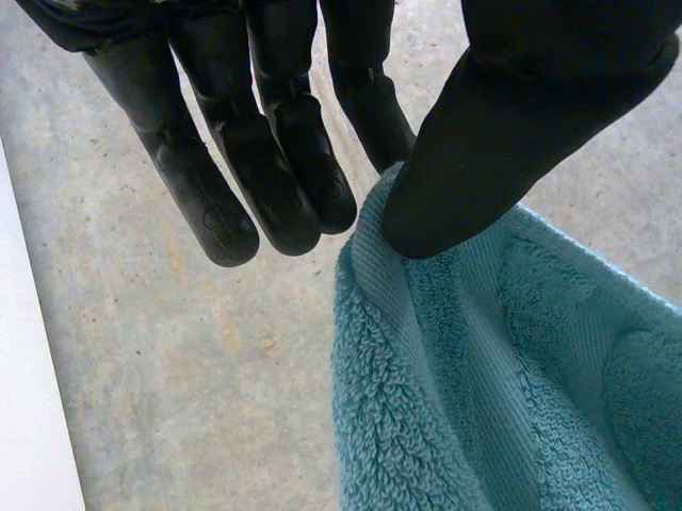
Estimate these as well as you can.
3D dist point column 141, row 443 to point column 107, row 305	22.3 centimeters
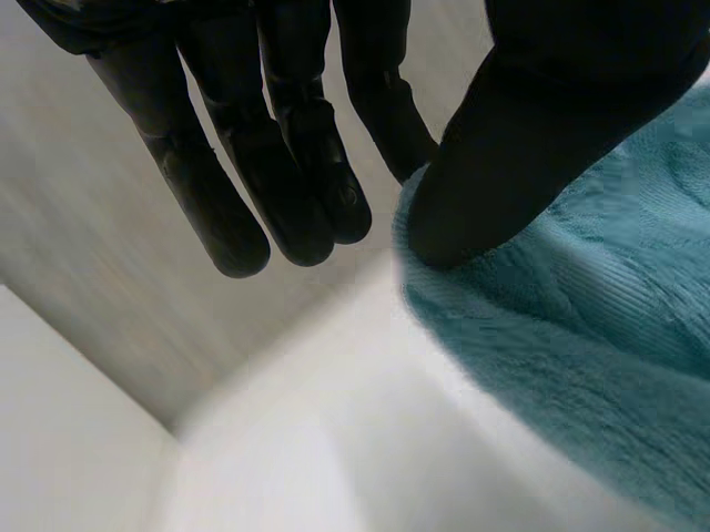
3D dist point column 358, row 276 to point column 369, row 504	33.8 centimeters
